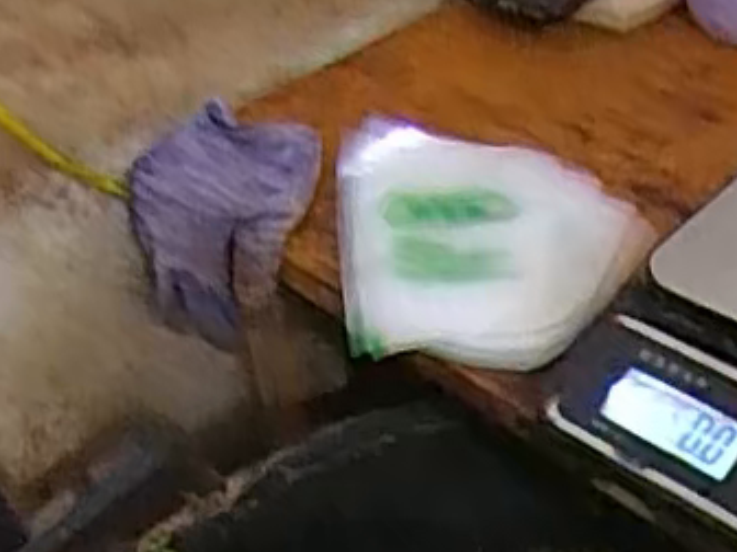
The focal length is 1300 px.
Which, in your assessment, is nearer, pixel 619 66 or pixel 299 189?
pixel 299 189

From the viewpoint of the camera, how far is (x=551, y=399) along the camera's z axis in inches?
21.23

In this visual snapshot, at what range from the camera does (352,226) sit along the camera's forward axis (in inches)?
24.71

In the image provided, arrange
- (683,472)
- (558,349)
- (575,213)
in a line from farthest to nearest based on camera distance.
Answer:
1. (575,213)
2. (558,349)
3. (683,472)

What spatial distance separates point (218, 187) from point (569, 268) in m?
0.192

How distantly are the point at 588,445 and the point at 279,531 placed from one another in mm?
276

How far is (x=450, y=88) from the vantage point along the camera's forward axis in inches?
30.05

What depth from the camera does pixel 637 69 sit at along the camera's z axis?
77.2cm

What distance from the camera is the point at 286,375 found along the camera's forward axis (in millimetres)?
761

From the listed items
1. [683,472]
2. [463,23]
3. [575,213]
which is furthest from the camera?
[463,23]

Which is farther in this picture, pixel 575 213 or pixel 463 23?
pixel 463 23

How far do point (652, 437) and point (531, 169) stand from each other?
19.0 cm

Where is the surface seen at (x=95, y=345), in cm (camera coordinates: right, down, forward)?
(-15.7, 4.0, 76.5)

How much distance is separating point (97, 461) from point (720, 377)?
0.414 metres

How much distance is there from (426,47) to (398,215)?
18.0 cm

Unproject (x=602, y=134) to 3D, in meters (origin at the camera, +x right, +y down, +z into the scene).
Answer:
(0.135, -0.082, 0.738)

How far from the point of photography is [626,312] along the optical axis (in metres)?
0.558

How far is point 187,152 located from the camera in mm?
694

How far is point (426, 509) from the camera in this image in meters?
0.740

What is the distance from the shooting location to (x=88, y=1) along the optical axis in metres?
0.650

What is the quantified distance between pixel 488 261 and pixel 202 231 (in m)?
0.156

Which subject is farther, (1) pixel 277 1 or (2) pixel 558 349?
(1) pixel 277 1

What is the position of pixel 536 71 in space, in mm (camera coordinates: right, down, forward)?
(100, -123, 769)
